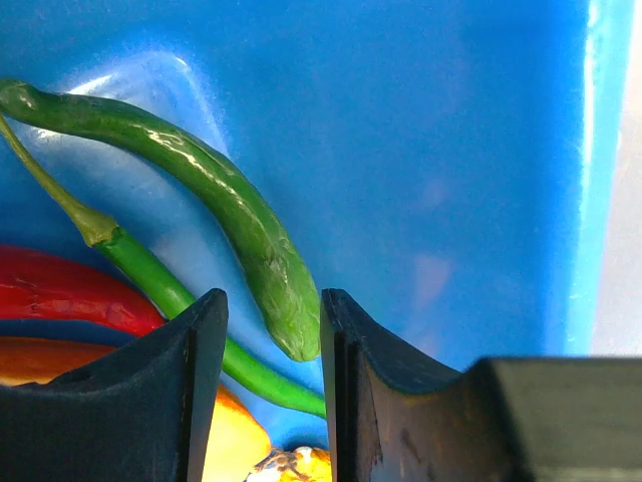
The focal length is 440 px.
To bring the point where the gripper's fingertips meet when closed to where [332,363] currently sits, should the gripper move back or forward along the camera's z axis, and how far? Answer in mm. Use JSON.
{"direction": "back", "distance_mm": 41}

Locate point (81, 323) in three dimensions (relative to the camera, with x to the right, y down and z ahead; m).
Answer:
(-0.088, 0.030, 0.154)

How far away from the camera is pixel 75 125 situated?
0.128m

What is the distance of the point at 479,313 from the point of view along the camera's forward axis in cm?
12.9

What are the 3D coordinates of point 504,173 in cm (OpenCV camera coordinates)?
(4.0, -1.5, 9.8)

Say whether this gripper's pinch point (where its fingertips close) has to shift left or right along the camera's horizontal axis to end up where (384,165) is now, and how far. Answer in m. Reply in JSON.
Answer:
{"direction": "right", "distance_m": 0.035}

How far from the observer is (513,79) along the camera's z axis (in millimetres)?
84

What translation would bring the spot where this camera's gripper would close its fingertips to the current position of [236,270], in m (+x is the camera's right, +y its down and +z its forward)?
(-0.021, -0.006, 0.042)

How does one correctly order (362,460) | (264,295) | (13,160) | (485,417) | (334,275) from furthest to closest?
(334,275) > (264,295) > (13,160) > (362,460) > (485,417)

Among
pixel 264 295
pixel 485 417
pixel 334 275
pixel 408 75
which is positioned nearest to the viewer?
pixel 485 417

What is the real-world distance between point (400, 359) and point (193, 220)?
113 millimetres

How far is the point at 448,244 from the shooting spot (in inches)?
4.90

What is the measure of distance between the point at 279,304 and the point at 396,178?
0.067 meters

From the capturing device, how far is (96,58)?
0.130 metres

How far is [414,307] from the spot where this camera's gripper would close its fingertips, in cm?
4.9

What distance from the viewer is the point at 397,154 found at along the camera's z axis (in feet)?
0.396

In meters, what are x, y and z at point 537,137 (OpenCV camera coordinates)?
(0.042, -0.020, 0.087)

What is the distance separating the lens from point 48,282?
0.417 feet

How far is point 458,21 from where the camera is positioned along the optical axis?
0.087 m

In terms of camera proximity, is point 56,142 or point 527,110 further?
point 56,142

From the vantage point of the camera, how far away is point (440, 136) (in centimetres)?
10.6

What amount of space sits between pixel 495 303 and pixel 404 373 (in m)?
0.059

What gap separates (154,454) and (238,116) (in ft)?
0.393

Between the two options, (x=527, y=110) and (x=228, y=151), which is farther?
(x=228, y=151)

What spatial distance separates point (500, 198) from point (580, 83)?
31mm

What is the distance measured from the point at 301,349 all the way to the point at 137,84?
0.118m

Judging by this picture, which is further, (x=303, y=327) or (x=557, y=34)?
(x=303, y=327)
